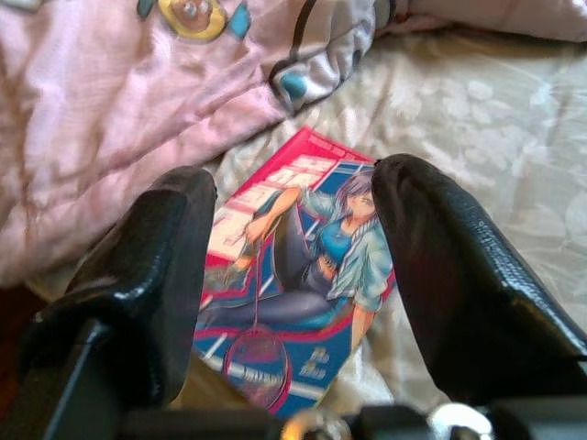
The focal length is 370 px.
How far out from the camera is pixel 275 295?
0.25m

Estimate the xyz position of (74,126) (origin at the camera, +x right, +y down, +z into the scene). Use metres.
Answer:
(-0.196, -0.081, 0.334)

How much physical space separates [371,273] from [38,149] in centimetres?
30.0

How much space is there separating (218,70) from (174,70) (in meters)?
0.04

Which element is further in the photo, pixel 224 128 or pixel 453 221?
pixel 224 128

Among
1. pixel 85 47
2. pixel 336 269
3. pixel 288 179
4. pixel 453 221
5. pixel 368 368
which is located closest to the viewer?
pixel 453 221

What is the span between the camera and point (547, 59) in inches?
16.66

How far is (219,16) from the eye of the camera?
39.6 cm

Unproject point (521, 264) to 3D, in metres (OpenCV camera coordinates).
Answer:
(0.038, 0.008, 0.060)

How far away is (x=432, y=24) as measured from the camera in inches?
17.09

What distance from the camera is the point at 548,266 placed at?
10.94 inches

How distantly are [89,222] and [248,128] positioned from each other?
0.506 ft

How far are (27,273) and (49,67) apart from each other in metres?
0.19

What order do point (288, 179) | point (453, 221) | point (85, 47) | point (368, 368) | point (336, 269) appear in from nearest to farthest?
point (453, 221) → point (368, 368) → point (336, 269) → point (288, 179) → point (85, 47)

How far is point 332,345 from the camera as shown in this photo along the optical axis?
0.23 metres

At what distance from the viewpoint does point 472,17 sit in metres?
0.42

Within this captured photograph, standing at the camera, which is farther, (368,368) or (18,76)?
(18,76)

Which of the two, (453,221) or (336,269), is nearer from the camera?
(453,221)

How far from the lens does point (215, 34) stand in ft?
1.27

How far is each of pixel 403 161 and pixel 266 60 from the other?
0.32 m

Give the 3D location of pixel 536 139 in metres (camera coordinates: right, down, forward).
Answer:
(0.241, -0.075, 0.354)

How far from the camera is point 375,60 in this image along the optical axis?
415 millimetres

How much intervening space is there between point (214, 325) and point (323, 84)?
25.6 cm
